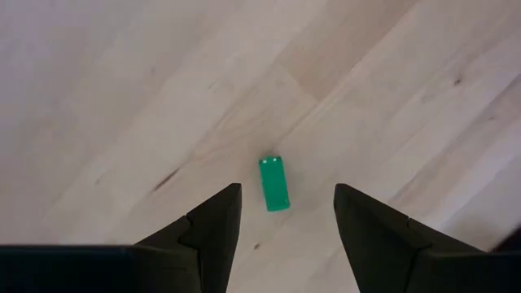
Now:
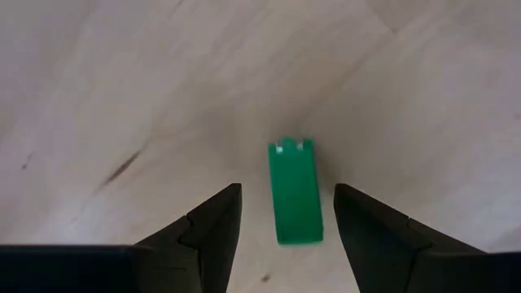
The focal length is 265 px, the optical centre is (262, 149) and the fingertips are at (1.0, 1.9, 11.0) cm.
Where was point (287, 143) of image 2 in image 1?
[269, 158]
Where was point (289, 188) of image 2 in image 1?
[271, 181]
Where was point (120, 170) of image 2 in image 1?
[163, 181]
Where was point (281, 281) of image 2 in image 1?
[269, 245]
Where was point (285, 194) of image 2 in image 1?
[269, 184]
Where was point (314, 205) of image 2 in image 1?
[285, 189]
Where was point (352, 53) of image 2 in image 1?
[298, 113]
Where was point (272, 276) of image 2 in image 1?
[262, 244]
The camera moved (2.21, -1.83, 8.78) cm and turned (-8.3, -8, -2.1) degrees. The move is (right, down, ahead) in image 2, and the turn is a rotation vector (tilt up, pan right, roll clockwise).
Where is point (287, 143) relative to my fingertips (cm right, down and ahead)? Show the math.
Match in image 1: (269, 158)
Lens distortion: small
Corrected for the turn = (269, 158) rotated by (8.3, 8, 2.1) degrees = (307, 120)
Parallax in y = 120 - 143 = -23 px
Pixels from centre = 120 - 149 = -29 px
Depth = (focal length · move down - pixels from centre · move ahead) / parallax = (265 · (-1.83) - (-29) · 8.78) / (-23) = (-484.95 - (-254.62)) / (-23) = -230.33 / (-23) = 10.0 cm
Right of the camera = (x - centre x) · depth / focal length = (287 - 262) · 10.0 / 265 = 0.9 cm
Down from the camera = (y - centre y) · depth / focal length = (143 - 149) · 10.0 / 265 = -0.2 cm
Offset = (right, down, depth) - fingertips = (0.9, -0.2, 10.0) - (1.0, 1.9, 11.0) = (-0.1, -2.1, -1.0) cm
If I closed now, would that point be between the fingertips? no
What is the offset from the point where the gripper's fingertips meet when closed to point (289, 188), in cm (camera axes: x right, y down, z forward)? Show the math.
Match in image 1: (271, 181)
Lens distortion: small
Corrected for the turn = (271, 181) rotated by (8.3, 8, 2.1) degrees = (308, 144)
Parallax in y = 144 - 188 = -44 px
Pixels from centre = 144 - 149 = -5 px
Depth = (focal length · move down - pixels from centre · move ahead) / parallax = (265 · (-1.83) - (-5) · 8.78) / (-44) = (-484.95 - (-43.9)) / (-44) = -441.05 / (-44) = 10.0 cm
Right of the camera = (x - centre x) · depth / focal length = (289 - 262) · 10.0 / 265 = 1.0 cm
Down from the camera = (y - centre y) · depth / focal length = (188 - 149) · 10.0 / 265 = 1.5 cm
Offset = (right, down, depth) - fingertips = (1.0, 1.5, 10.0) - (1.0, 1.9, 11.0) = (0.0, -0.4, -1.0) cm
If I closed now, would that point be between the fingertips? yes
